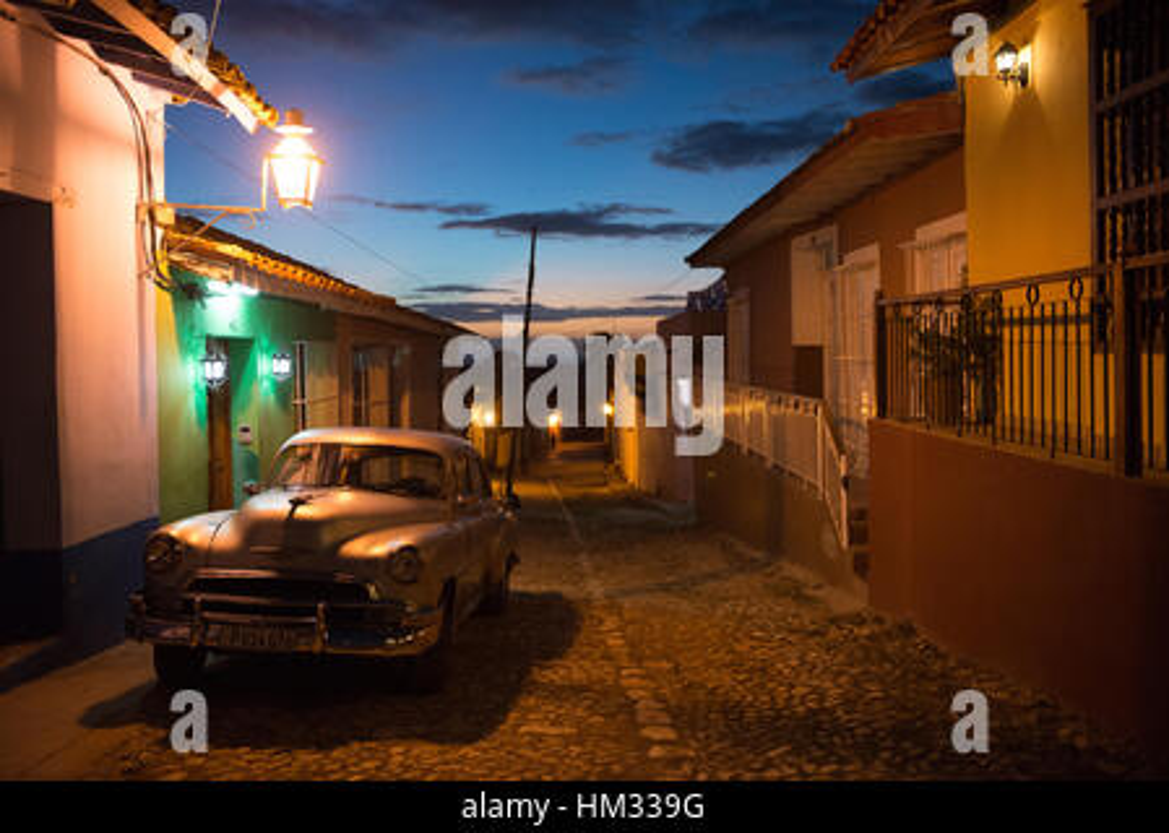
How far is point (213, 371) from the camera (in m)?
9.867
